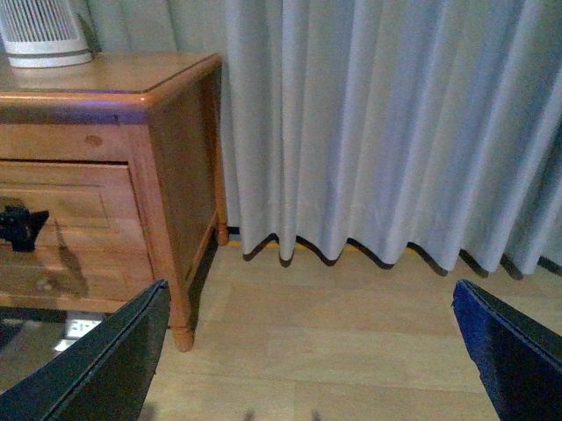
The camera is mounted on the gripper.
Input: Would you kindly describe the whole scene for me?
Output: A wooden cabinet with a dark handle stands on the left, with a white ribbed object on top of it. Behind it, a long pale grey-blue curtain hangs down to a beige floor. Two dark gripper fingers reach into view from the lower left and lower right.
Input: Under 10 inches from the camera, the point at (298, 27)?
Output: No
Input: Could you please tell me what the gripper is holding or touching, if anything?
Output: Nothing at all
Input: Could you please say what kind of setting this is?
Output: It is an indoor room with a smooth beige floor and a long curtain.
